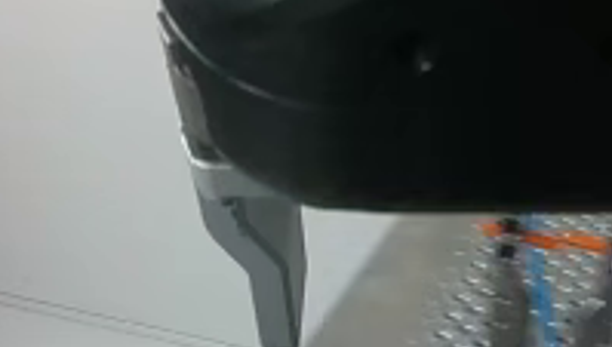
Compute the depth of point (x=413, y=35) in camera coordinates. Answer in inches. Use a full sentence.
Measured from the camera, point (x=413, y=35) is 3.1 inches away.
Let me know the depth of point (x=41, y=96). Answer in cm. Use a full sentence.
Point (x=41, y=96) is at a depth of 152.7 centimeters.
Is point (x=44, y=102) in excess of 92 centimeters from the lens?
Yes
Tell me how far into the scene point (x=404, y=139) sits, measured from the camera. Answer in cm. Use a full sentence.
Point (x=404, y=139) lies at roughly 8.6 centimeters from the camera.
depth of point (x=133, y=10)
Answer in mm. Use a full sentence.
From the viewpoint of this photo, point (x=133, y=10) is 1397 millimeters away.
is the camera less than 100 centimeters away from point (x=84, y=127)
No
